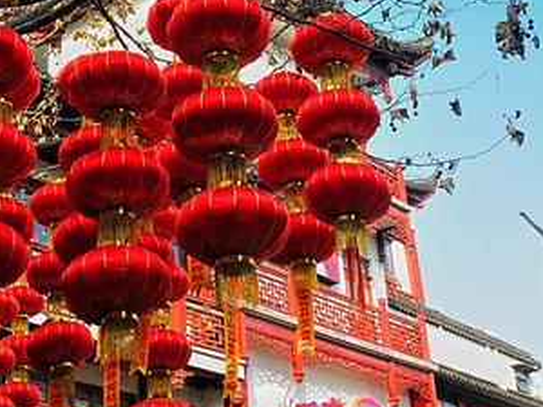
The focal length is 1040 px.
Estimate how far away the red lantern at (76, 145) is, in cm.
645.3
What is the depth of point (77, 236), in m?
6.242
